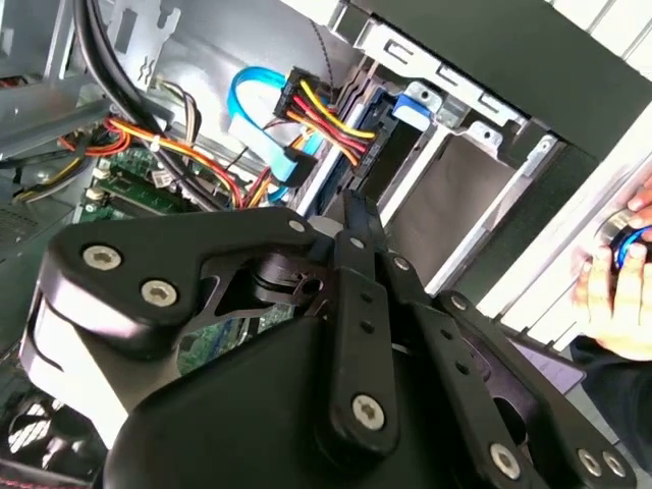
Which one is deeper in the image, pixel (x=620, y=432) or pixel (x=321, y=206)?
Answer: pixel (x=620, y=432)
Camera distance of pixel (x=649, y=338)?
Answer: about 36.9 centimetres
Compare the depth of pixel (x=100, y=404) and pixel (x=630, y=412); which is closer to the camera?
Answer: pixel (x=100, y=404)
